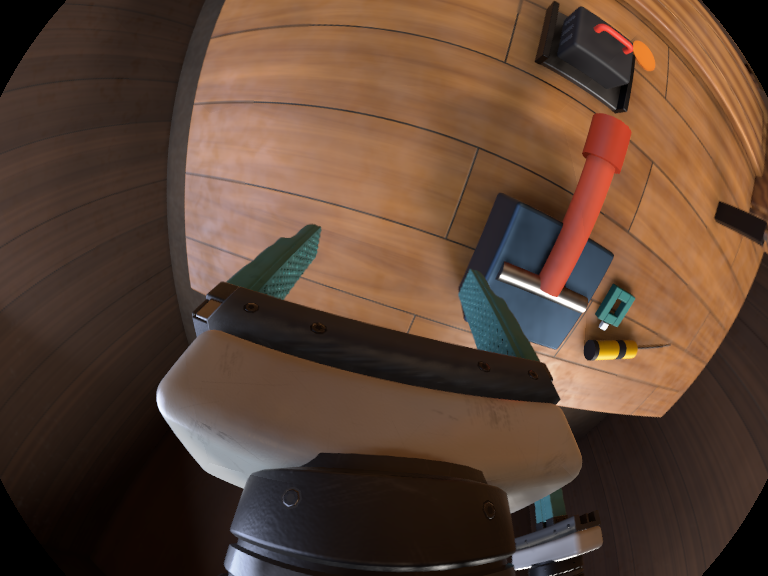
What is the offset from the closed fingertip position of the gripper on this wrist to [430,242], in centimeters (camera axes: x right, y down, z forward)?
(5.1, -3.8, 13.2)

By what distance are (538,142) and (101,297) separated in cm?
184.0

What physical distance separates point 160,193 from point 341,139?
1.571m

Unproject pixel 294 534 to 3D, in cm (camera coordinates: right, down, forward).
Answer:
(-1.3, 3.4, 2.3)

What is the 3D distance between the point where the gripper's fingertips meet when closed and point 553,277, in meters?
0.162

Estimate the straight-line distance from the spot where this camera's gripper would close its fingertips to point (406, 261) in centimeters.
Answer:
15.2

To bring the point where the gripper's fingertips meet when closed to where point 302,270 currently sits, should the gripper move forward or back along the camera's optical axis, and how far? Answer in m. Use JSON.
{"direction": "back", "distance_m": 0.029}

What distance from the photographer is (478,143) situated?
0.823 ft

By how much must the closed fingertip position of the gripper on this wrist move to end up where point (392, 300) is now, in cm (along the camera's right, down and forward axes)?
(0.5, 3.7, 18.0)

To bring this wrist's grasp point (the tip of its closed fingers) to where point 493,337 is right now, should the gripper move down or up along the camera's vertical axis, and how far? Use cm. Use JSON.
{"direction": "down", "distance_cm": 4.5}

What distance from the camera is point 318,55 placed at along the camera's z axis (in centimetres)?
22.1

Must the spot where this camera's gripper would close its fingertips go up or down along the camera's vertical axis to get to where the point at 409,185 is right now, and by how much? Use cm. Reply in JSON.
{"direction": "up", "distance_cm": 10.2}

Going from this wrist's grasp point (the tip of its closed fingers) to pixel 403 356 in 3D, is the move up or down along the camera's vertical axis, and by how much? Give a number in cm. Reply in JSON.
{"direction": "down", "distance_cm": 3.8}

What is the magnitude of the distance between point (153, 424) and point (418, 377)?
2520 mm

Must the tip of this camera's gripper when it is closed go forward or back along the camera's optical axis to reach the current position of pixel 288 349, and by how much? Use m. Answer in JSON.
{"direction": "back", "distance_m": 0.126}

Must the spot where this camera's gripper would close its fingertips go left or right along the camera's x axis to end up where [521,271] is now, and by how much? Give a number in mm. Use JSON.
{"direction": "right", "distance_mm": 127}

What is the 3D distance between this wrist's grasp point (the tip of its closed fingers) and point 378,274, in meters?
0.165

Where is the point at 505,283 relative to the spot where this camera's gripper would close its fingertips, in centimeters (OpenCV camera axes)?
(11.6, 1.4, 5.7)

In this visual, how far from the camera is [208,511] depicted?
43.29 inches

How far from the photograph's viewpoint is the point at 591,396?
1.308 ft
